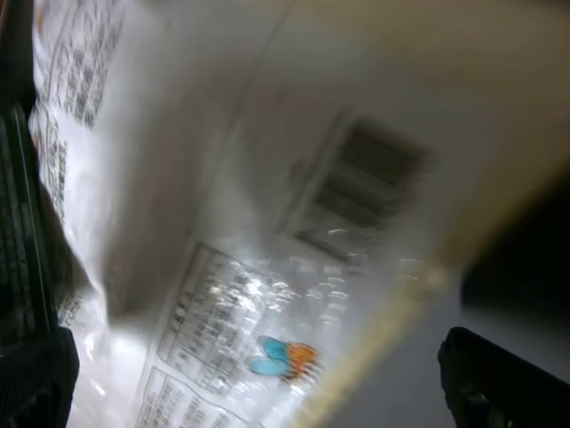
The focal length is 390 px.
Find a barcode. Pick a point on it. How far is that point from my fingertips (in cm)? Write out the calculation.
Where the fingertips would meet: at (251, 351), depth ~ 9.5 cm
Barcode: at (363, 192), depth ~ 7.1 cm
Forward = object depth - fingertip depth = 7.1 - 9.5 = -2.4 cm
Right of the fingertips ~ 2.1 cm
Down from the fingertips ~ -3.8 cm
Distance = sqrt(forward**2 + right**2 + down**2) = sqrt((-2.4)**2 + 2.1**2 + (-3.8)**2) = 5.0 cm
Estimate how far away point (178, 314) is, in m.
0.095
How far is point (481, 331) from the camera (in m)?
0.097
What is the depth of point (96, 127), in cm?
8.5
